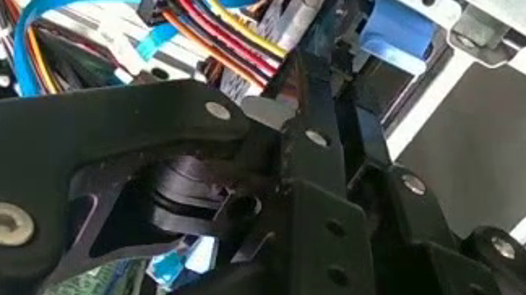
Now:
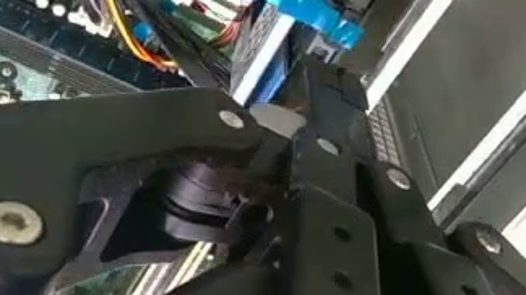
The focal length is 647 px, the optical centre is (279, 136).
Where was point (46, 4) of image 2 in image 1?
out of view
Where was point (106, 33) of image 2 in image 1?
hidden
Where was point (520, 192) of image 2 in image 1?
out of view
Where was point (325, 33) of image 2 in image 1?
hidden
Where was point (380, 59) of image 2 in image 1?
hidden
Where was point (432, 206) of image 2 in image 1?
out of view
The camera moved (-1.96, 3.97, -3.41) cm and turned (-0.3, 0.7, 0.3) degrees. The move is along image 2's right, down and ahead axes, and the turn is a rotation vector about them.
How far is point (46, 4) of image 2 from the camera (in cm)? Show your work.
Match in image 1: out of view, so can't triangulate
Depth ≈ 34.0 cm
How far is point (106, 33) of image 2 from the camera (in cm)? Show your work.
Match in image 1: hidden, so can't triangulate
Depth ≈ 33.7 cm
